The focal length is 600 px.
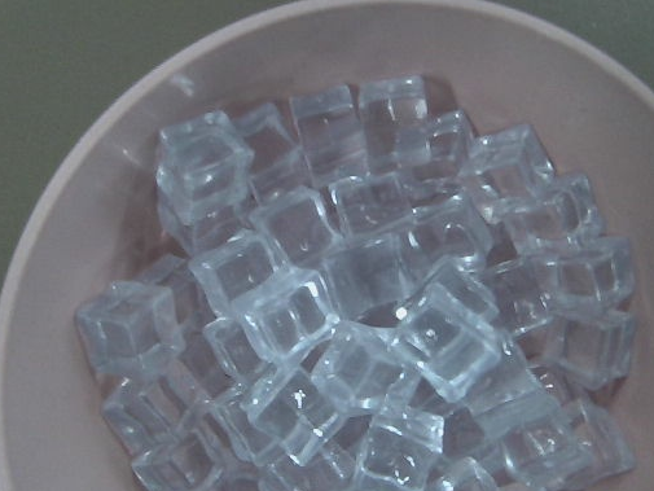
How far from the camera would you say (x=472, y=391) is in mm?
178

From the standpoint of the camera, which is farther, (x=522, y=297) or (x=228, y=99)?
(x=522, y=297)

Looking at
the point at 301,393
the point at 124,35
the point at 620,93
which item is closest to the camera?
the point at 620,93

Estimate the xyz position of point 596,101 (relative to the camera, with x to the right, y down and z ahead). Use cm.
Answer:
(7.3, -3.9, 16.5)

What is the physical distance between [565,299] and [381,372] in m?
0.066

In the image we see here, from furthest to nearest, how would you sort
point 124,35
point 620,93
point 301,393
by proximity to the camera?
point 124,35, point 301,393, point 620,93

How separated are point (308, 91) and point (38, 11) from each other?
0.135 metres

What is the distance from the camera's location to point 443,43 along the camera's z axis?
0.163m

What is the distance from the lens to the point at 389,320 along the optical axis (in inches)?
7.25

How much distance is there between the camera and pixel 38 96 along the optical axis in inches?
9.32

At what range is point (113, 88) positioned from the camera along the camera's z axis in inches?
9.47

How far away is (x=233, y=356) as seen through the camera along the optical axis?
0.182m

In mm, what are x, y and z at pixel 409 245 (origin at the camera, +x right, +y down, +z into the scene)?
(26, 0, 190)

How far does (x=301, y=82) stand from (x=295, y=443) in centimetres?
10.6

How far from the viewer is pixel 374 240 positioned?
0.187 m

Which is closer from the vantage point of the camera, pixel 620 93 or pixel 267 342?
pixel 620 93

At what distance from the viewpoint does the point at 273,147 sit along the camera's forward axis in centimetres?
17.9

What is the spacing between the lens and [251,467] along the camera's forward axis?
0.186m

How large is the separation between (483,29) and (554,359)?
0.354ft

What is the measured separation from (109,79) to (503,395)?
0.188 meters

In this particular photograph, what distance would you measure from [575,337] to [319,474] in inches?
3.66

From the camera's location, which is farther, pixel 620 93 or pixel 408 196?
pixel 408 196

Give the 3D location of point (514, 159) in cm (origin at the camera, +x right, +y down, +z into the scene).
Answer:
(5.8, -2.6, 18.7)
